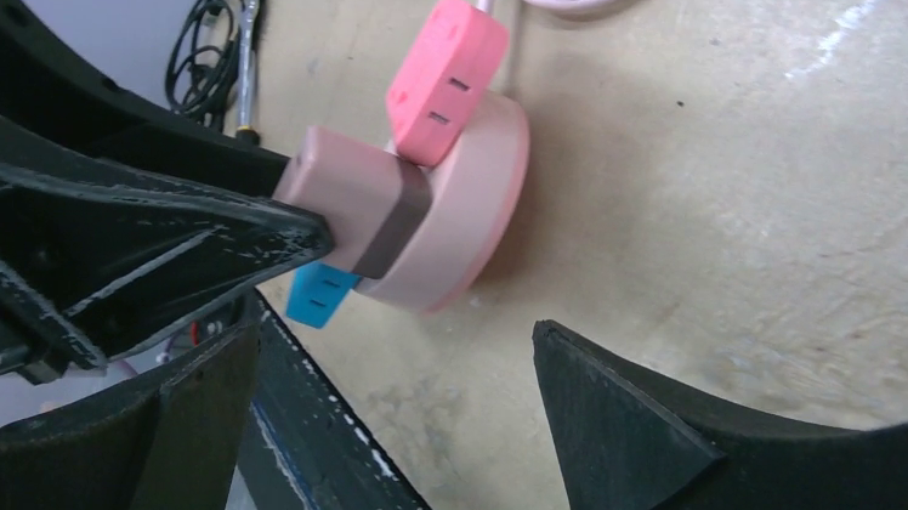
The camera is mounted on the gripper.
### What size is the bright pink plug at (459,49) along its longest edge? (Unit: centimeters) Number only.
5.2

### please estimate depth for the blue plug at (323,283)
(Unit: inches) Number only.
8.5

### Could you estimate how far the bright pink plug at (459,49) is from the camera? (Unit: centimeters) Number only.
16.3

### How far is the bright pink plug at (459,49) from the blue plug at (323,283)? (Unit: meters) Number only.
0.106

